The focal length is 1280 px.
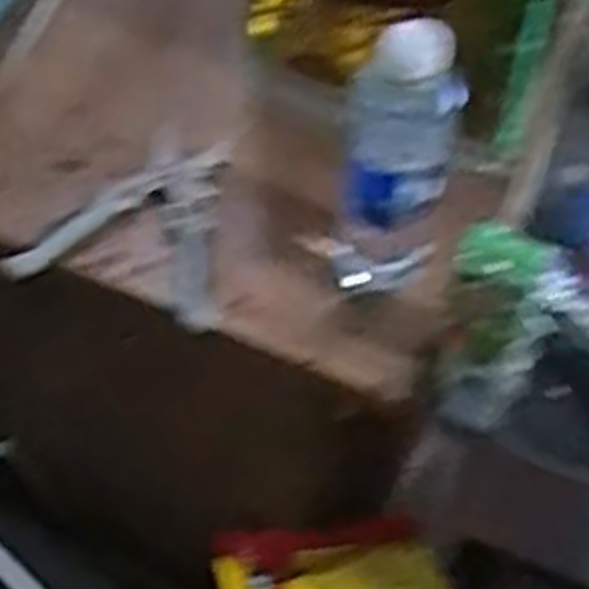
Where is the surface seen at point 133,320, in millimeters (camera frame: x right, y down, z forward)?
(-150, 25, 1199)

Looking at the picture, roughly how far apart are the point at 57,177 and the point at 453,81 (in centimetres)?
31.0

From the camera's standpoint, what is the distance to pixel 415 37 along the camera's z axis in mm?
724

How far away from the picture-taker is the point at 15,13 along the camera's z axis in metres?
0.974

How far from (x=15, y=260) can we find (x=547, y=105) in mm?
437

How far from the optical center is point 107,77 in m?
0.961

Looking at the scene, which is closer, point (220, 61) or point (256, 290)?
point (256, 290)

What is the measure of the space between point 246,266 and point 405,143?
16.0 cm

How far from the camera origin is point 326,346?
83.5 cm

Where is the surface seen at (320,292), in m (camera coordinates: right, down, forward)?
(0.017, -0.001, 0.862)

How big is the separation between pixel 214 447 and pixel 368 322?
1.196ft

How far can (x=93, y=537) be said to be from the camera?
121.5cm

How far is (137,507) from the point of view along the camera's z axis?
1205mm

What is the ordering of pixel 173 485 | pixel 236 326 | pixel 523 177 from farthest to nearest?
1. pixel 173 485
2. pixel 523 177
3. pixel 236 326

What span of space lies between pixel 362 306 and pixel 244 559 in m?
0.352

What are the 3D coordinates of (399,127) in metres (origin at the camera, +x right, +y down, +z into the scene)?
(0.061, -0.097, 0.764)

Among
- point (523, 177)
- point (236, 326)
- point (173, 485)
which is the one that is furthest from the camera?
point (173, 485)

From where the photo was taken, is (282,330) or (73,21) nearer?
(282,330)

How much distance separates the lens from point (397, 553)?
1070 mm

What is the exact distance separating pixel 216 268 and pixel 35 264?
0.390 ft

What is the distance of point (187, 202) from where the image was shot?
0.895 m

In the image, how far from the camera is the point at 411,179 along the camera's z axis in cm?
78.7
